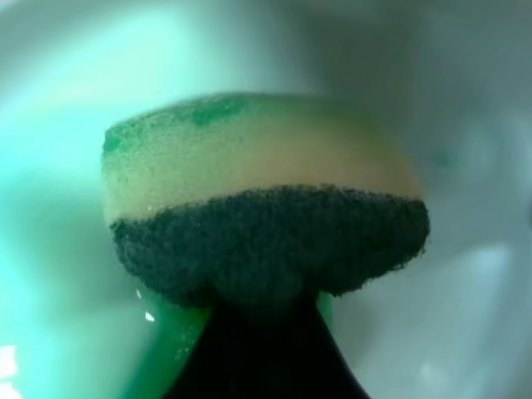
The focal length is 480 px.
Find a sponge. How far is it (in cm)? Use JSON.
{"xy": [263, 201], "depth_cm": 8.3}
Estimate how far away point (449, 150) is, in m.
0.12
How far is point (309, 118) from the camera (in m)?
0.09
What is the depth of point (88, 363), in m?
0.10
